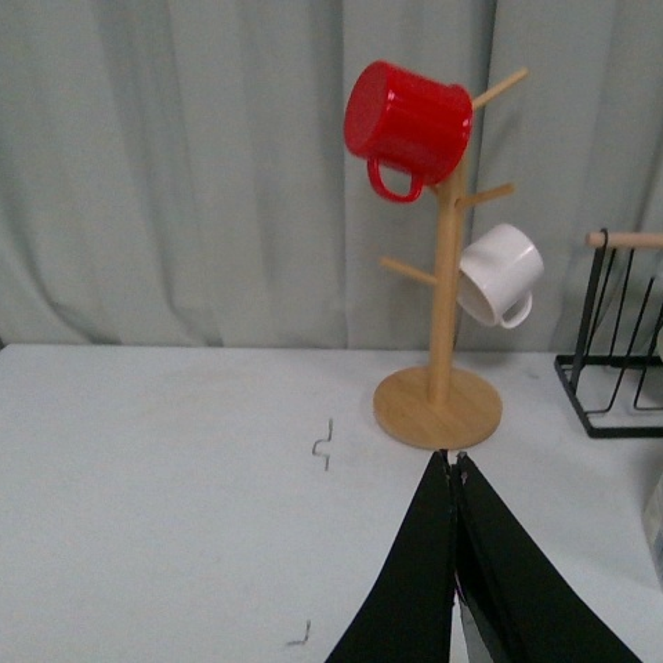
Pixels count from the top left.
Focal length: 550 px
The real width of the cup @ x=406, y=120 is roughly nine centimetres.
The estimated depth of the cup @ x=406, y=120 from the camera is thirty-seven centimetres.
